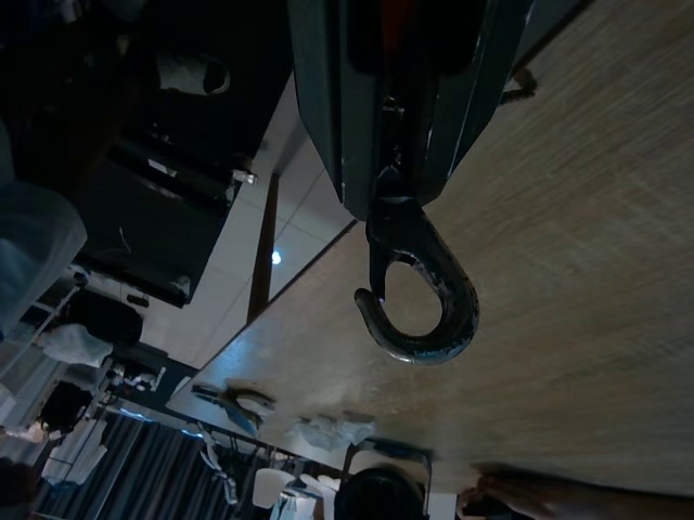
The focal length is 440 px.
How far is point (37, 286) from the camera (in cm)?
79.3
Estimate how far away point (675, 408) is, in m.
0.38
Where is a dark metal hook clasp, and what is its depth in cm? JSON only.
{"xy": [401, 233], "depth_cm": 8.7}
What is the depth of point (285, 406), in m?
0.69
